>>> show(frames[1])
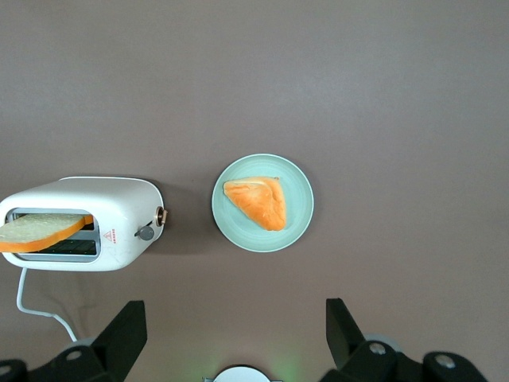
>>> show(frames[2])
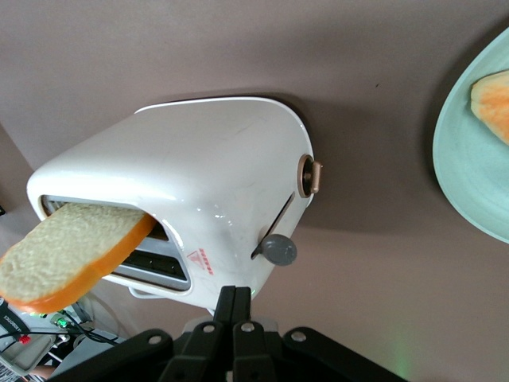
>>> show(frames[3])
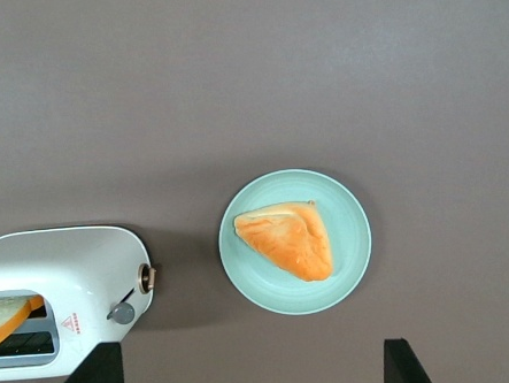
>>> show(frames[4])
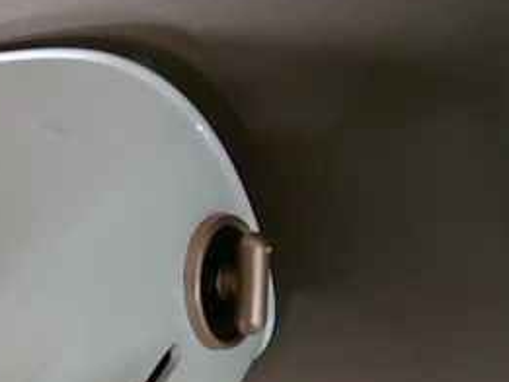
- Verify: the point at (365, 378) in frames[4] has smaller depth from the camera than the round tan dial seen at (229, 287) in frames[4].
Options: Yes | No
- No
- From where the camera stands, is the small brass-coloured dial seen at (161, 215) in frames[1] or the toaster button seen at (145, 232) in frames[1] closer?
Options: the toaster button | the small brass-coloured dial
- the toaster button
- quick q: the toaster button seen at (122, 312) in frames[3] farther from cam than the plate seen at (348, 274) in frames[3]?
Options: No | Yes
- No
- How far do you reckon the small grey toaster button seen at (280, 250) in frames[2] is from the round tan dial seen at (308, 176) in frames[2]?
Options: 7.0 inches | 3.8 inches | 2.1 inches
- 3.8 inches
